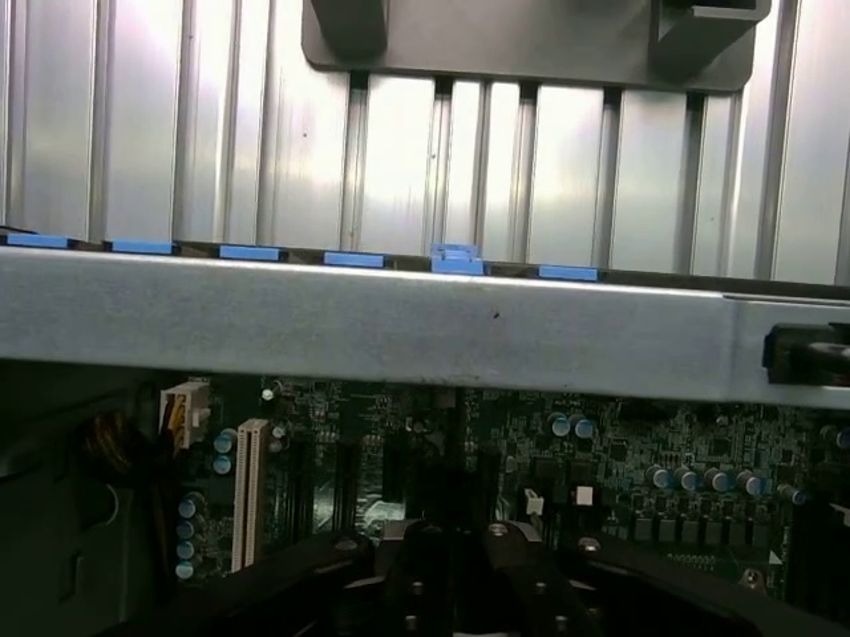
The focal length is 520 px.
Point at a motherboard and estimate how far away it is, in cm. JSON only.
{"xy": [290, 458], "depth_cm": 22.9}
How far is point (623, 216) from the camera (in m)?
0.244
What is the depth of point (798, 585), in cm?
23.3
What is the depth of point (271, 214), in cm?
24.2
